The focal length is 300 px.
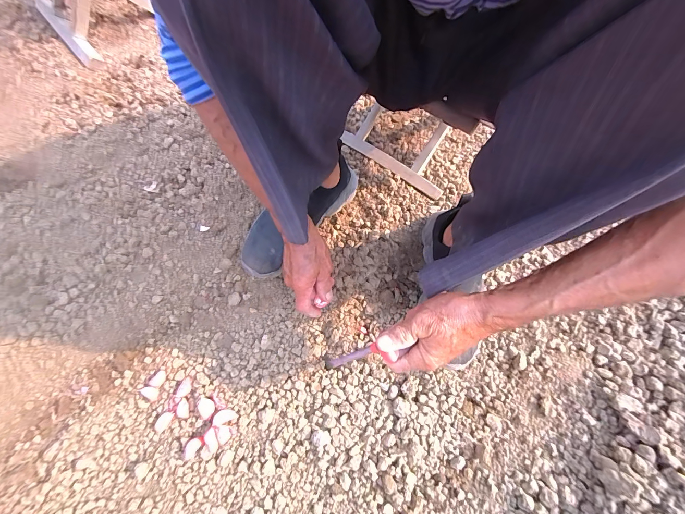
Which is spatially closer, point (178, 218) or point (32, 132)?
point (178, 218)

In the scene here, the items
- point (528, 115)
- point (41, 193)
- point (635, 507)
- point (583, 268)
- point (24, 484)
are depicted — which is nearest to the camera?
point (528, 115)

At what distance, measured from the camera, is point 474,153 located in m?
0.670

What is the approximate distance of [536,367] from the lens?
501mm

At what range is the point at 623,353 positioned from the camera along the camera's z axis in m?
0.500

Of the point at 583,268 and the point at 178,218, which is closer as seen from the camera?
the point at 583,268

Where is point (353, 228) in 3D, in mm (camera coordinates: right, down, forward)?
(21, -55, 588)

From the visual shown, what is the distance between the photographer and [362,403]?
47.6cm

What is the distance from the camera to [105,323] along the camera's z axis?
51.4 centimetres

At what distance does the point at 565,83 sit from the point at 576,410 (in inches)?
19.90

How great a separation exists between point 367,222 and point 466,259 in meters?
0.317

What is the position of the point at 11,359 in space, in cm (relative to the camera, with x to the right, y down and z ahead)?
(-52.8, 16.4, 48.6)

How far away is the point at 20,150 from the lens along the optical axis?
642 millimetres

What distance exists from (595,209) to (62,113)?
3.130 ft

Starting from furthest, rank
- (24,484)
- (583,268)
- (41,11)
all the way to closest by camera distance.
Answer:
(41,11) > (24,484) > (583,268)

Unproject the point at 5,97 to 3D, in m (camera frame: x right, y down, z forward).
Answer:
(-0.759, -0.360, 0.687)

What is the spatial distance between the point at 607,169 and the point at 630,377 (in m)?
0.473

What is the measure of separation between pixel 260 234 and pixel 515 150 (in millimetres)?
394

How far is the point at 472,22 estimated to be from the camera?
29.6cm

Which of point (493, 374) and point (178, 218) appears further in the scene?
point (178, 218)

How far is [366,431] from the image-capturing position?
0.461 m

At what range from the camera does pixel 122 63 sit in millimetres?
734

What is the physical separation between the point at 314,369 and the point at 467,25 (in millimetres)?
484
